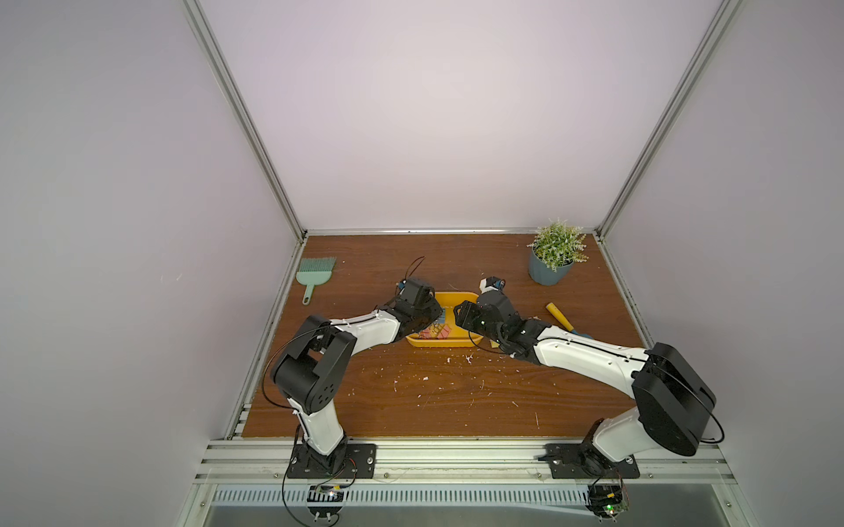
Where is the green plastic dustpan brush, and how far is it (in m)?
(313, 271), 1.122 m
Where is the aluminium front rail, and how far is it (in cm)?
(458, 458), 76.2 cm
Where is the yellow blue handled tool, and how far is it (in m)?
(551, 307), 0.999 m
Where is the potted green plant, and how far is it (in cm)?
(556, 247), 95.7 cm
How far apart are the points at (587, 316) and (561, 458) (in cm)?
42.5
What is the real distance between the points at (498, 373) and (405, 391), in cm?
26.0
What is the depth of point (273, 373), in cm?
49.7
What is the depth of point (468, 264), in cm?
114.1
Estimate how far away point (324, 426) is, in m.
0.588
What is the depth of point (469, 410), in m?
0.821
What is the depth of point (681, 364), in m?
0.458
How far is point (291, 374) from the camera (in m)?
0.490
